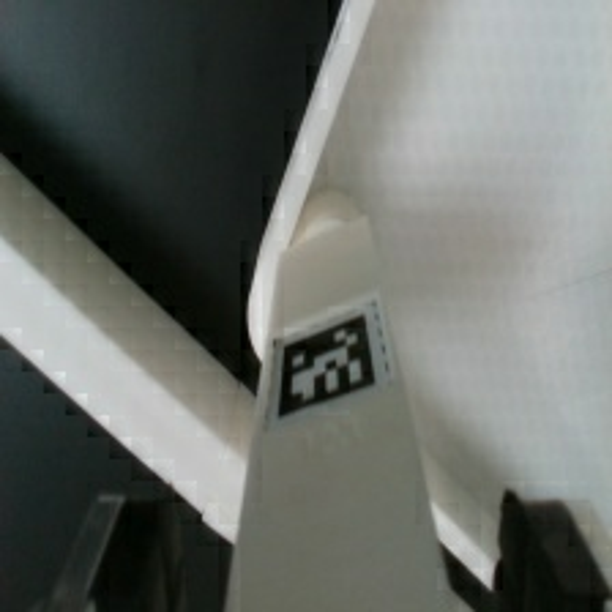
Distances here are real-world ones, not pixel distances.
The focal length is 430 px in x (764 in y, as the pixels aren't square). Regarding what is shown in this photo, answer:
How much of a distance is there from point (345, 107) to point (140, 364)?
0.092 metres

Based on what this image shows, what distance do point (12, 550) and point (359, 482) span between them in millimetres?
207

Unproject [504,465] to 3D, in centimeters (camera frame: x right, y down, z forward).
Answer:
(8.5, 4.1, 19.1)

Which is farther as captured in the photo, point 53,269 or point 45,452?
point 45,452

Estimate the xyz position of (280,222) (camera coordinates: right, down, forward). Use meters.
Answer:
(-0.010, -0.015, 0.146)

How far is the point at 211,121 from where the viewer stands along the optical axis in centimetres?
16.6

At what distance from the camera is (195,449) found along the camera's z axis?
0.162 meters

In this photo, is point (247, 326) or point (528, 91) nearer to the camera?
point (528, 91)

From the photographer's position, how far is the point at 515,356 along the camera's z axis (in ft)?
0.593

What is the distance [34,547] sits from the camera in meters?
0.205

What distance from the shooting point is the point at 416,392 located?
18.4cm

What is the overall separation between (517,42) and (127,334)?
0.154 m

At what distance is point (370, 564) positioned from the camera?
63mm

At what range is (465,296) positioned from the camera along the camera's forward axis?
0.176m

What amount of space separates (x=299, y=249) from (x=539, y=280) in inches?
3.98

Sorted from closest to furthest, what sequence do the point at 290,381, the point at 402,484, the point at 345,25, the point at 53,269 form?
the point at 402,484, the point at 290,381, the point at 345,25, the point at 53,269

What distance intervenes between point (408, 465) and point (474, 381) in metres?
0.123

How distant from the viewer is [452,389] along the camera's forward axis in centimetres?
18.4

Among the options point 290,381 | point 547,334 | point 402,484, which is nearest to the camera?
point 402,484

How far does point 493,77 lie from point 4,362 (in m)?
0.210

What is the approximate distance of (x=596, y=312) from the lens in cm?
17.6

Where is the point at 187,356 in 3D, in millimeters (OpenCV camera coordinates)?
(-49, 12, 173)

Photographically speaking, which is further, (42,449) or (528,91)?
(42,449)
